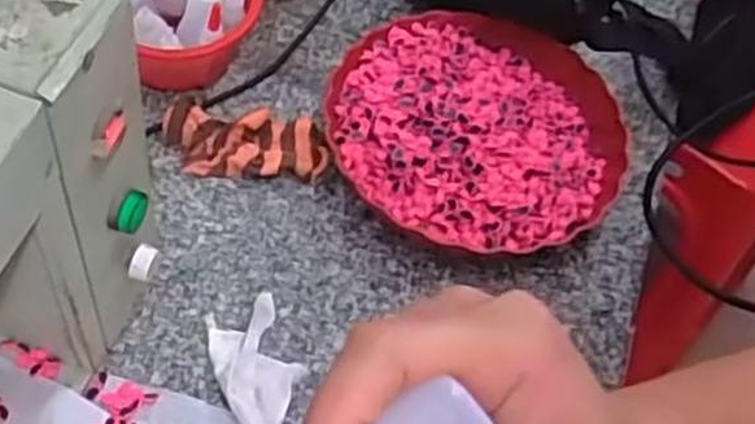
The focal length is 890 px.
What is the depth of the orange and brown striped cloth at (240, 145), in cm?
75.9
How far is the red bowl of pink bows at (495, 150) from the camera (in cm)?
75.8
